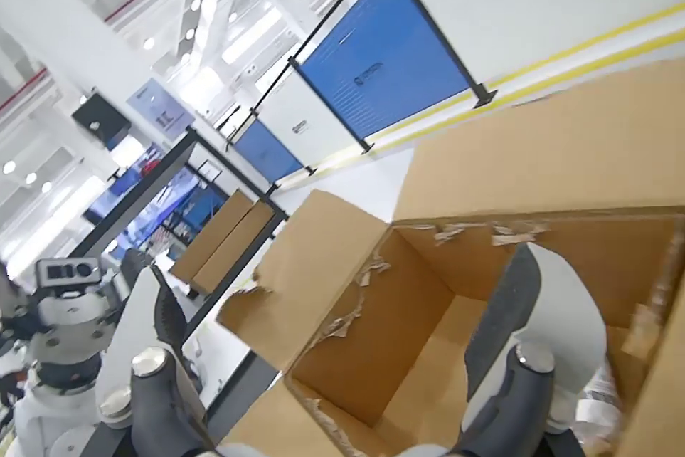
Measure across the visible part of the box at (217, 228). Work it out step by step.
Actual size ≈ 29.3 cm
Edges: (178, 278), (245, 195)
Size in pixels = √((245 − 178)² + (278 − 195)²) = 107 px
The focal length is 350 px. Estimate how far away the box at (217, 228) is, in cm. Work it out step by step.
Distance = focal length × actual size / size in pixels = 350 × 29.3 / 107 = 95.8 cm
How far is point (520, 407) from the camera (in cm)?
6.9
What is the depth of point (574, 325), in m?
0.081
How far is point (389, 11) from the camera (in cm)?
221.0
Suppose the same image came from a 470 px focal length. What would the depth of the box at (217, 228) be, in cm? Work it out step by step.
Distance = focal length × actual size / size in pixels = 470 × 29.3 / 107 = 128.7 cm
